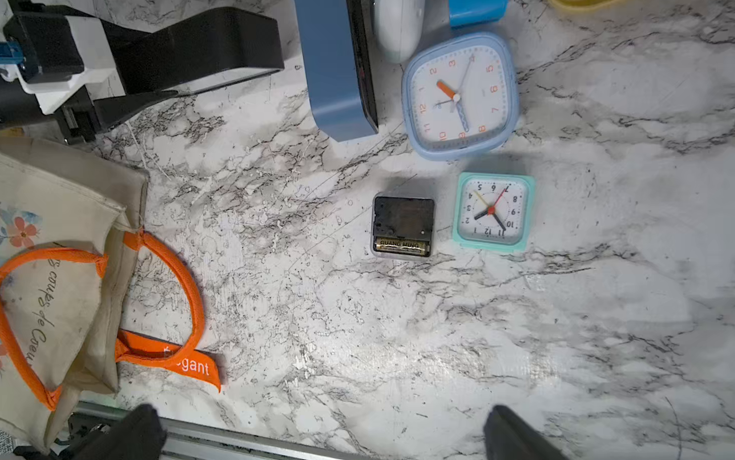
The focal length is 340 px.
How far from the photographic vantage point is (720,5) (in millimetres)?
294

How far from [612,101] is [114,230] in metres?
0.571

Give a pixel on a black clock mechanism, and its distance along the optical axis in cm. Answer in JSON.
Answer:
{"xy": [402, 226], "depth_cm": 33.5}

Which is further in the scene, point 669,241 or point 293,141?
point 293,141

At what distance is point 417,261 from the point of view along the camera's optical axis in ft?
1.185

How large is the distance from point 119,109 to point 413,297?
31.7cm

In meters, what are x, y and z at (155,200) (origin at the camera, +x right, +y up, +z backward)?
(-0.300, 0.039, -0.444)

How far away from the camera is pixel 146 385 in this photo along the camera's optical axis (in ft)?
1.534

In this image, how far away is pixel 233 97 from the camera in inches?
15.88

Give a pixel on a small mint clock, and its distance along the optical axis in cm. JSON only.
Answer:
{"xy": [492, 212], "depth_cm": 31.6}

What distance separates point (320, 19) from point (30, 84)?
20.0cm

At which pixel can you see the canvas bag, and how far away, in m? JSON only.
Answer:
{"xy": [9, 268], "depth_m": 0.389}

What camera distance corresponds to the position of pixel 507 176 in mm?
304

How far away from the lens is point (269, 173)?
398mm

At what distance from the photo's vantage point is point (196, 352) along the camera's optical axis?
43.3 cm

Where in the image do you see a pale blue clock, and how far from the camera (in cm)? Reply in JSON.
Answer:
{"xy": [460, 95], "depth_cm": 31.5}

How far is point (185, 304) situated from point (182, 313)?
15 mm

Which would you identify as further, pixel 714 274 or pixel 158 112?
pixel 158 112

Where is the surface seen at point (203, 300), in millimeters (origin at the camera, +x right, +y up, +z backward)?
(-225, -90, -434)

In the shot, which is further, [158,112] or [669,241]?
[158,112]

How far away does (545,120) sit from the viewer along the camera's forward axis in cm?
32.5
